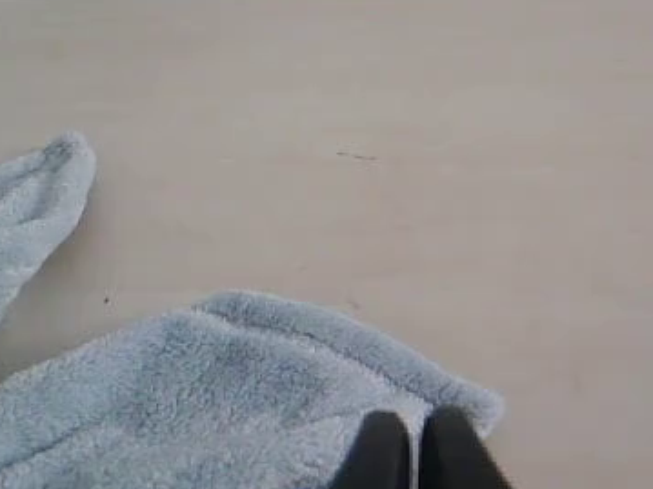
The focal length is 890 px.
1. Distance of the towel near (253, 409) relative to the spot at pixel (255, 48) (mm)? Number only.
340
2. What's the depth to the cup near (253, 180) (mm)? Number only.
not in frame
